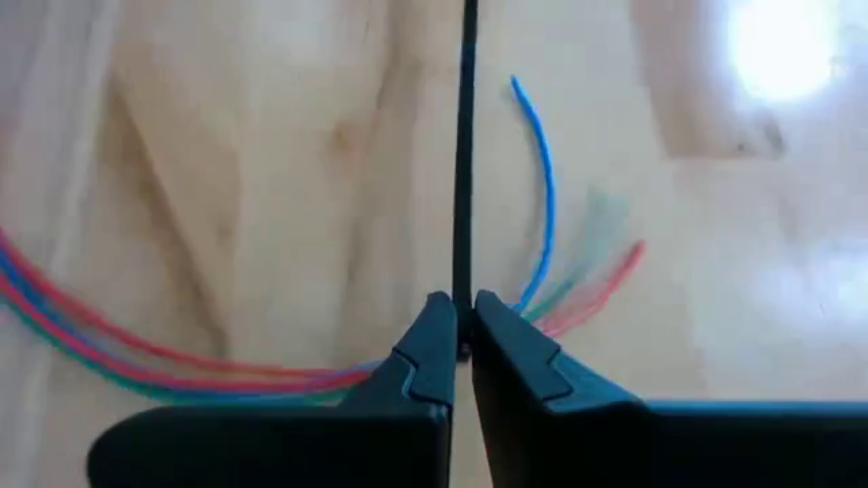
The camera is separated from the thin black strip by 14.4cm.
